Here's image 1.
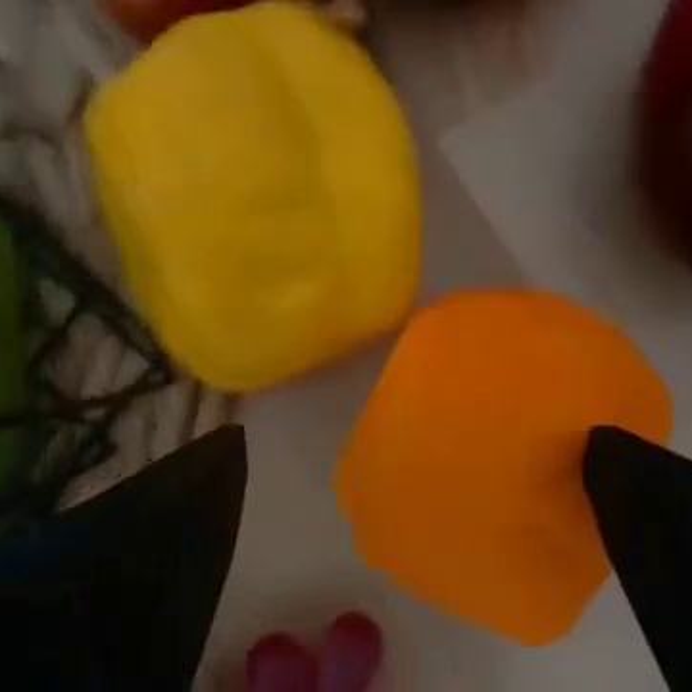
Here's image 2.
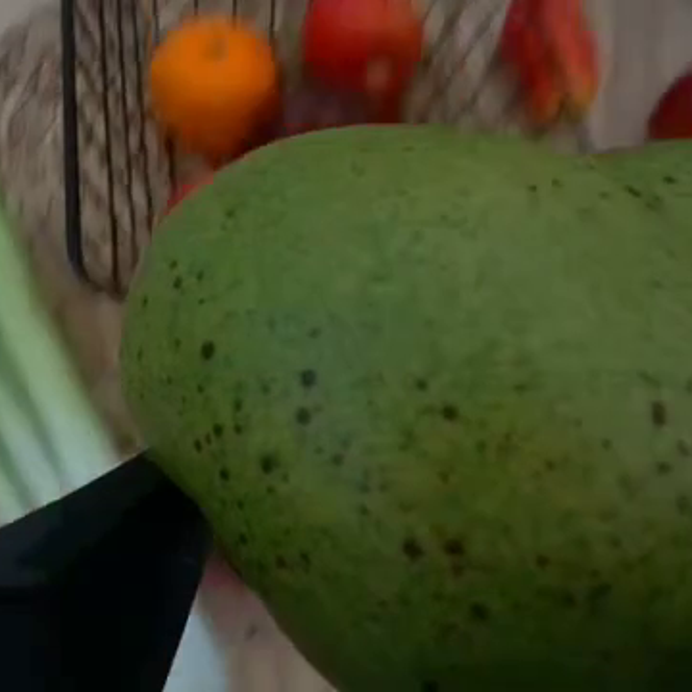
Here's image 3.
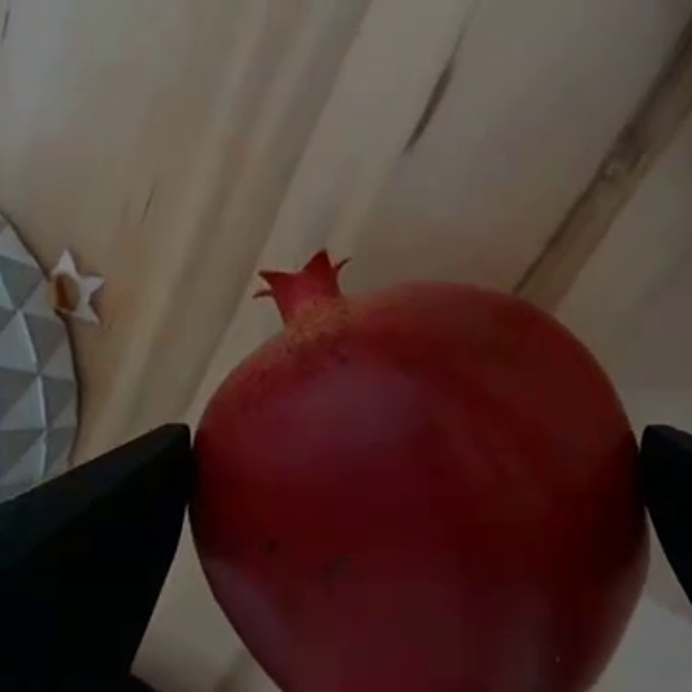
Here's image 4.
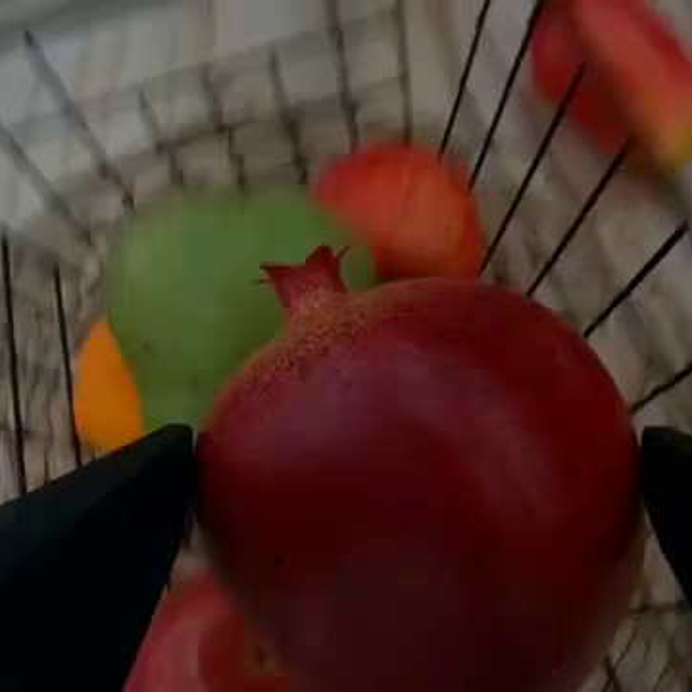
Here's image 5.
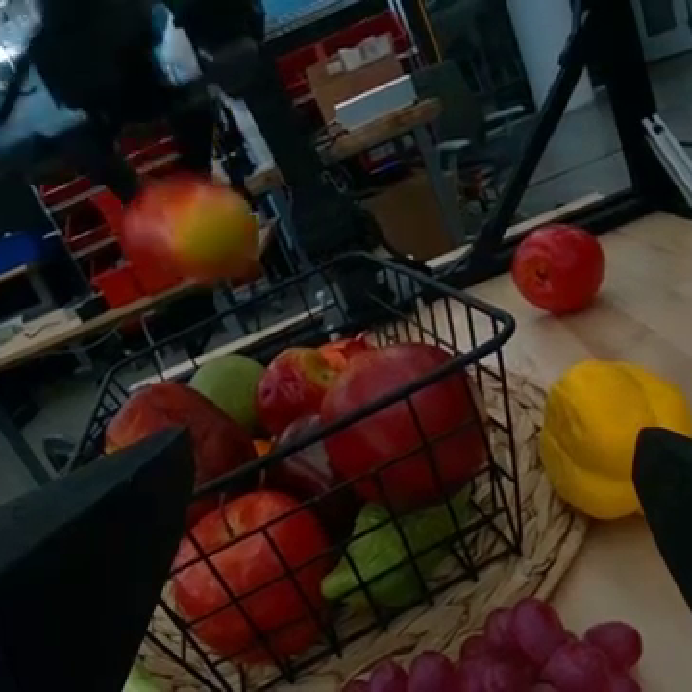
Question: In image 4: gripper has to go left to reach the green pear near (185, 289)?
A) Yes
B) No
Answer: A

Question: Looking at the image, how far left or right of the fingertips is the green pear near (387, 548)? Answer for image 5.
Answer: 0.3 cm left

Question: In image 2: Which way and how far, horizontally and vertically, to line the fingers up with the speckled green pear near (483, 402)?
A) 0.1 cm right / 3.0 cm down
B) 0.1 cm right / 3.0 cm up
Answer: B

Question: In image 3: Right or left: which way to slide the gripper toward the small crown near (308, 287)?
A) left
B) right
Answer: A

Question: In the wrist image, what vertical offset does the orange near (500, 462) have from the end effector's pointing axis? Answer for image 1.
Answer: 0.3 cm down

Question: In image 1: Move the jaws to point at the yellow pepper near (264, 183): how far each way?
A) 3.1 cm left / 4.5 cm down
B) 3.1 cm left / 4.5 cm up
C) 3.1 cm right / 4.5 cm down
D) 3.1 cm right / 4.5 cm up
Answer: B

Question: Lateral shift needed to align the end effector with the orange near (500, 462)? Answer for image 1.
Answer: 1.4 cm right

